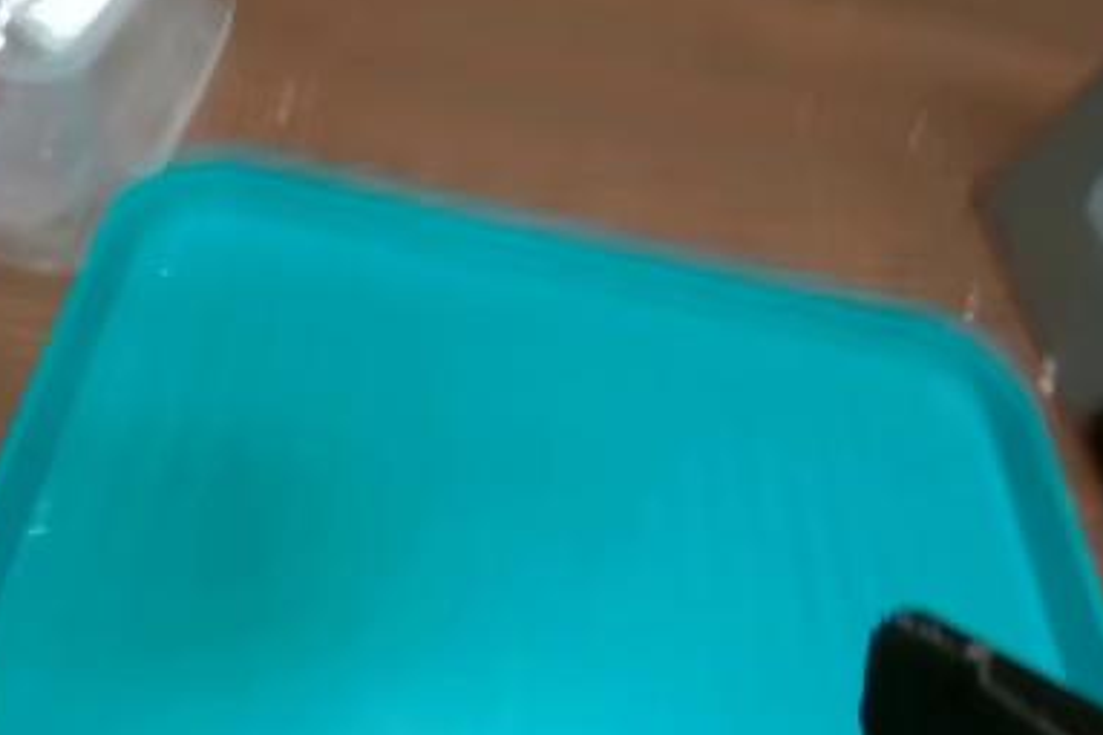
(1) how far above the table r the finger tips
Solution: 21.0 centimetres
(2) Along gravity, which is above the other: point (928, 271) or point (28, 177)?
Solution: point (28, 177)
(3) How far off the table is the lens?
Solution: 30.4 centimetres
